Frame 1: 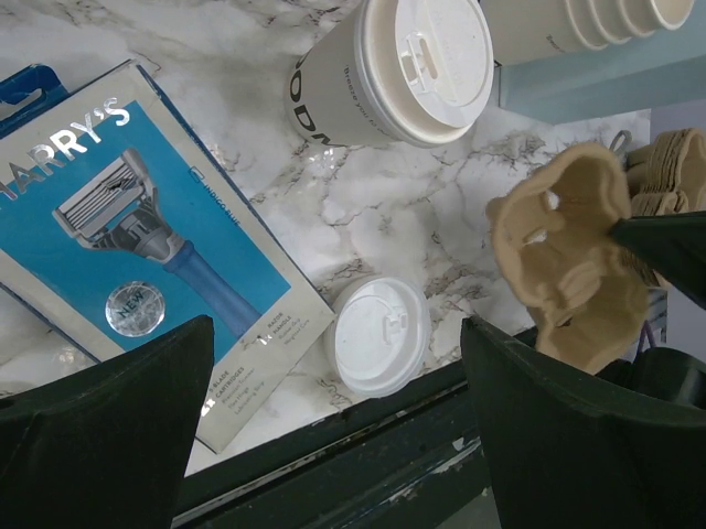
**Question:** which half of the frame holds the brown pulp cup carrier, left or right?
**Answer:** Right.

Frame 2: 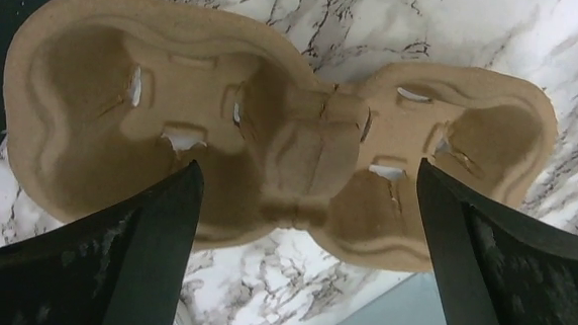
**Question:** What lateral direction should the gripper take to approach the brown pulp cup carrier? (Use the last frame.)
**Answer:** Left.

